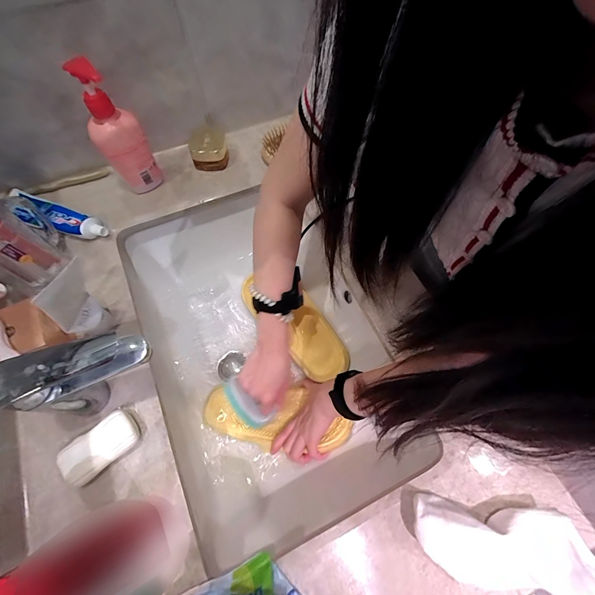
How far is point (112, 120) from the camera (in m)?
0.406
